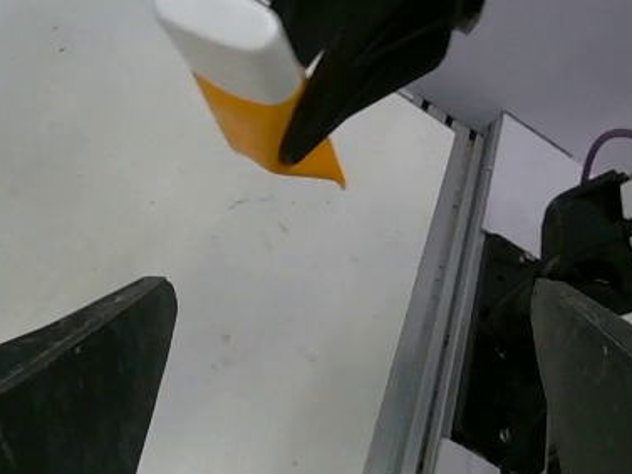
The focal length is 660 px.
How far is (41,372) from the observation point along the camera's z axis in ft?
0.32

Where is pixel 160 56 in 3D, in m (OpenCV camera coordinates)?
(-0.117, -0.137, 0.505)

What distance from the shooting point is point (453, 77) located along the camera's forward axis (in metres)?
0.67

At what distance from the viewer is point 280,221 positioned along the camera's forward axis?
46.3 cm

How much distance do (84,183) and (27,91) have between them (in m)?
0.08

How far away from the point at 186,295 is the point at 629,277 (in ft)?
0.86

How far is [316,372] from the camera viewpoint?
0.41 m

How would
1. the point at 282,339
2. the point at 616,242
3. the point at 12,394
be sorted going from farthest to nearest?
1. the point at 282,339
2. the point at 616,242
3. the point at 12,394

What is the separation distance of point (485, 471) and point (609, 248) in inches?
6.38

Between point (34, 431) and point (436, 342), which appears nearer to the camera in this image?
point (34, 431)

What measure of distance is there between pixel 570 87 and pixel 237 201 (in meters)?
0.39

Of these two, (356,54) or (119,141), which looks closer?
(356,54)

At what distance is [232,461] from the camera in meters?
0.35

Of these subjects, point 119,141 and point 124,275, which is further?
point 119,141

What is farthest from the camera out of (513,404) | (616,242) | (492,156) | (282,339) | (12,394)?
(492,156)

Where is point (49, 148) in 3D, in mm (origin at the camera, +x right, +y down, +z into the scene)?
(-161, -54, 412)

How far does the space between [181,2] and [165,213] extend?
10.67 inches

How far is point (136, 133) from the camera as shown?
17.75 inches

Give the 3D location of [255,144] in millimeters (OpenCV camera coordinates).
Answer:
(-19, -30, 216)

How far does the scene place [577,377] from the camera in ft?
0.37

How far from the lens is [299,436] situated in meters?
0.38

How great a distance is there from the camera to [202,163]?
0.46 m
